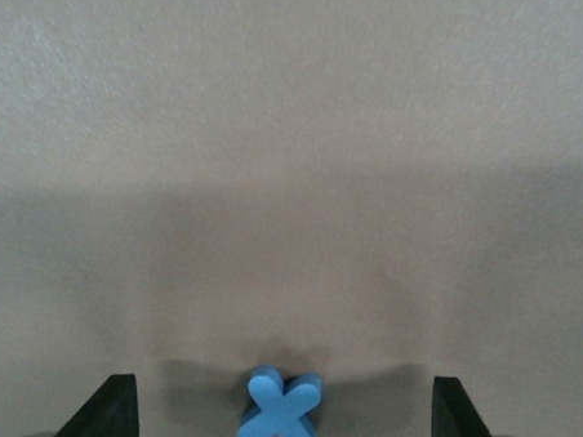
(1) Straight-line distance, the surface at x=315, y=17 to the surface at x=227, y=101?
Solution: Roughly 3.4 centimetres.
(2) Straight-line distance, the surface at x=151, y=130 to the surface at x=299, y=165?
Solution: Roughly 4.5 centimetres.
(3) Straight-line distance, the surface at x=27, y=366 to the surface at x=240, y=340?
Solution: Roughly 6.9 centimetres.
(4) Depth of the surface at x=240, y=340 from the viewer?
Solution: 15.7 centimetres, roughly.
